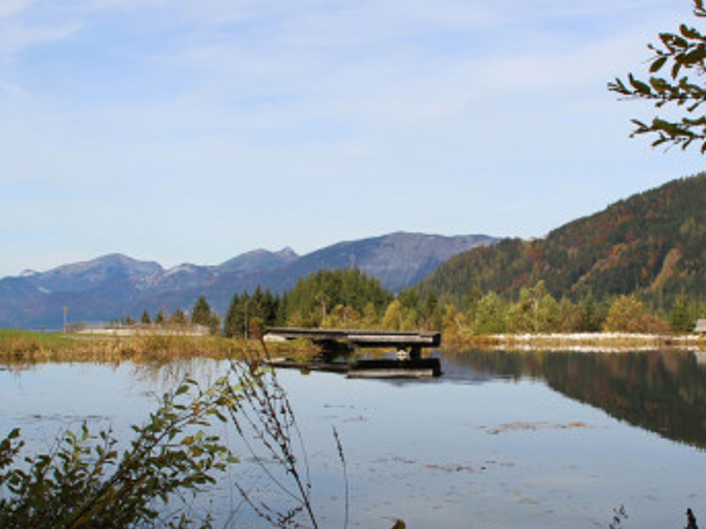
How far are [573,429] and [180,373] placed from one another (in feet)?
37.7

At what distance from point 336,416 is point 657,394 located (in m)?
7.90

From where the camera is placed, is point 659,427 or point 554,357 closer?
point 659,427

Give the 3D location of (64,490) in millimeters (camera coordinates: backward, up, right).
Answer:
(-4127, -1110, -1400)

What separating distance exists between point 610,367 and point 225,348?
13257mm

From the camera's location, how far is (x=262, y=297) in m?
70.2

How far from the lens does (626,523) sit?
20.3 feet

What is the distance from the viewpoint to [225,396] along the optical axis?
4.22 m

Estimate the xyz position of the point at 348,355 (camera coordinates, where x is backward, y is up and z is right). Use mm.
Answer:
(-26809, -2936, -113)

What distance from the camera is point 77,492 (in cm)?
420

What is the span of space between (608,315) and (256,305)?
33.2 meters

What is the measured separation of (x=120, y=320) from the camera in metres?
40.2

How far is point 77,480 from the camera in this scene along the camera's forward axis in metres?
4.41

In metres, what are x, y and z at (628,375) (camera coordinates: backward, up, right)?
(-22.73, -3.11, 7.73)

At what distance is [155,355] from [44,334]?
1142 centimetres

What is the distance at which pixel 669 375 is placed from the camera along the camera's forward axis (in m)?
22.5

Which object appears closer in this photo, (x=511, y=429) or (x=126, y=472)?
(x=126, y=472)

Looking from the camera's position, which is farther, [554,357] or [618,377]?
[554,357]

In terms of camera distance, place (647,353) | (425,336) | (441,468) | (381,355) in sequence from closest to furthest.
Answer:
1. (441,468)
2. (425,336)
3. (381,355)
4. (647,353)

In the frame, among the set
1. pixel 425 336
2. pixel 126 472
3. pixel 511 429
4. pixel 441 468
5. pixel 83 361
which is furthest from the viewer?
pixel 83 361

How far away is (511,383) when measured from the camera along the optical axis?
20.0 m

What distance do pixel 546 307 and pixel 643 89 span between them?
2832 inches

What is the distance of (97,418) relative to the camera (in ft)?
39.2
